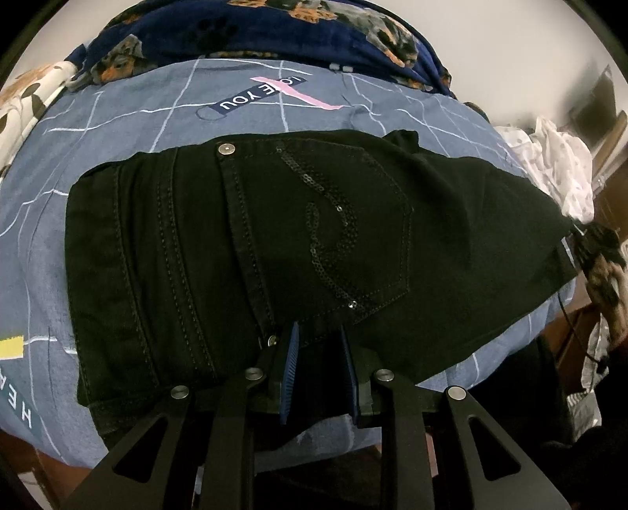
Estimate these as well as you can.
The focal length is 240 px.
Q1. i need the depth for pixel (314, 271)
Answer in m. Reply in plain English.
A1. The range from the camera to pixel (314, 271) is 0.128 m.

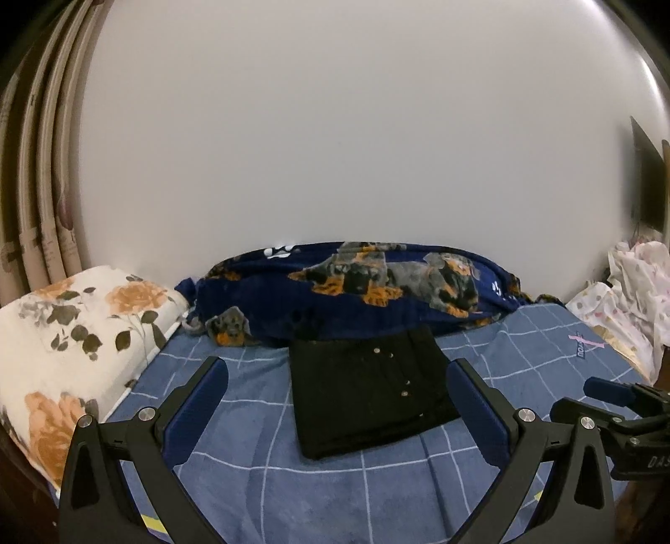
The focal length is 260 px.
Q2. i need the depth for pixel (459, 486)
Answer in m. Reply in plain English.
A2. The range from the camera to pixel (459, 486) is 0.226 m.

